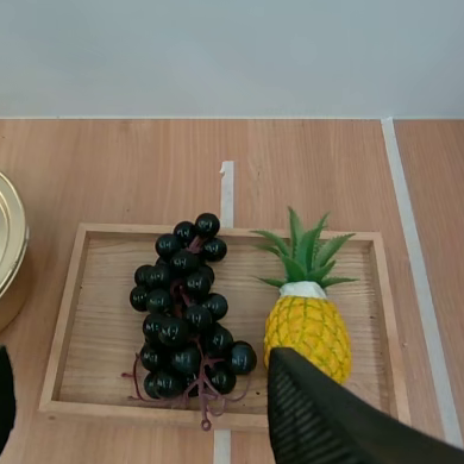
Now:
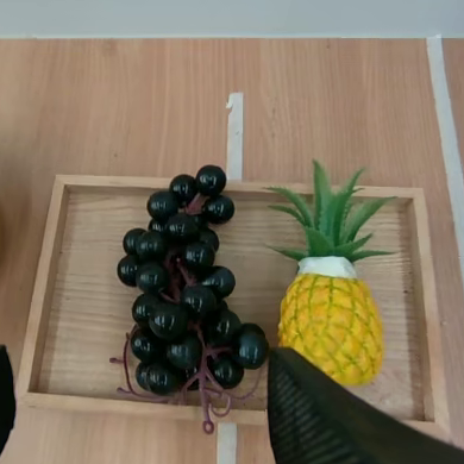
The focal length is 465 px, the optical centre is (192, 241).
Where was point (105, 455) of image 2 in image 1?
[115, 460]
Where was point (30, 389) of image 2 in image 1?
[52, 399]
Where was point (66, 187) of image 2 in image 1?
[87, 233]
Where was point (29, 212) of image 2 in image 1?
[54, 255]
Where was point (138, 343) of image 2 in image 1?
[147, 355]
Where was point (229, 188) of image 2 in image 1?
[222, 233]
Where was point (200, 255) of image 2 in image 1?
[199, 283]
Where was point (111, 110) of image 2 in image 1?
[125, 174]
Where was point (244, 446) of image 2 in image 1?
[237, 451]
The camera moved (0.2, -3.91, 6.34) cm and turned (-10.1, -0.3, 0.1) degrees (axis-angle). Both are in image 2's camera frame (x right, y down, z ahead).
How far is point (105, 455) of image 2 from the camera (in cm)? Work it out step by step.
In image 1: (115, 460)
Lens distortion: small
Without the rotation = (115, 460) rotated by (10.1, 0.3, -0.1) degrees = (123, 367)
Parallax in y = 367 - 455 = -88 px
Pixels from centre = 367 - 241 = 126 px
Depth = (focal length * move down - pixels from centre * move ahead) / parallax = (465 * (-3.91) - 126 * 6.34) / (-88) = (-1818.15 - 798.84) / (-88) = -2616.99 / (-88) = 29.7 cm
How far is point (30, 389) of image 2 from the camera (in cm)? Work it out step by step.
In image 1: (52, 399)
Lens distortion: small
Without the rotation = (52, 399) rotated by (10.1, 0.3, -0.1) degrees = (61, 312)
Parallax in y = 312 - 389 = -77 px
Pixels from centre = 312 - 241 = 71 px
Depth = (focal length * move down - pixels from centre * move ahead) / parallax = (465 * (-3.91) - 71 * 6.34) / (-77) = (-1818.15 - 450.14) / (-77) = -2268.29 / (-77) = 29.5 cm
